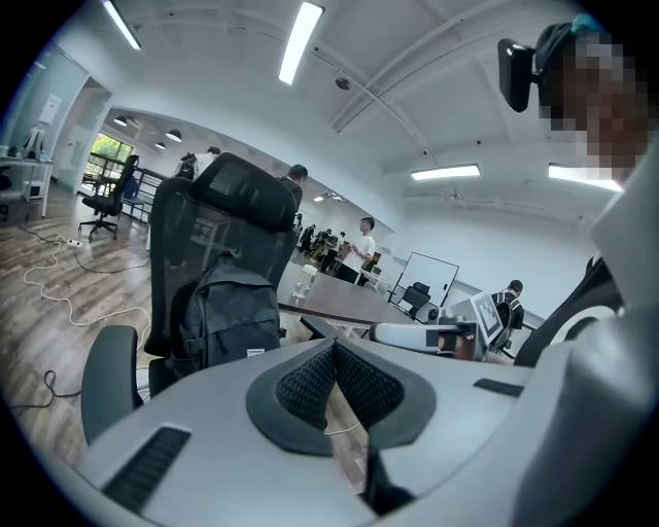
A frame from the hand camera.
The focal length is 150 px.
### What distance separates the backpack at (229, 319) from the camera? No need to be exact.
Maybe 0.35 m.

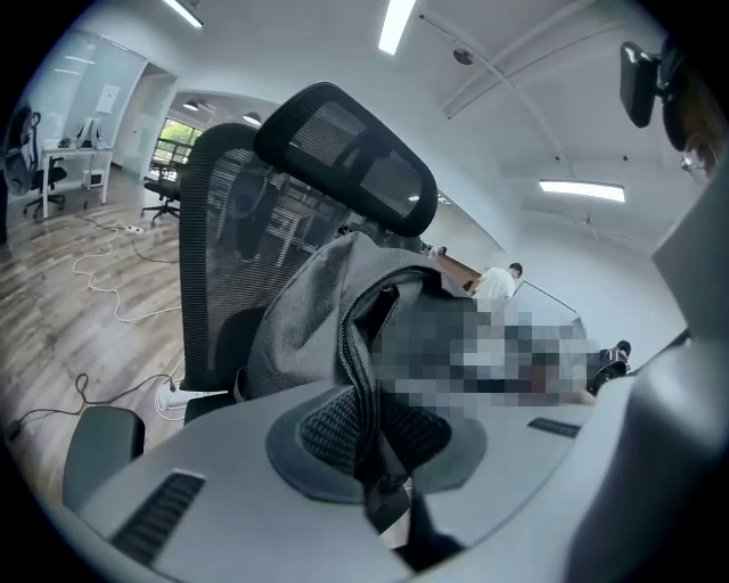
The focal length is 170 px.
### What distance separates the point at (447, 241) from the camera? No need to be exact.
Maybe 4.01 m.

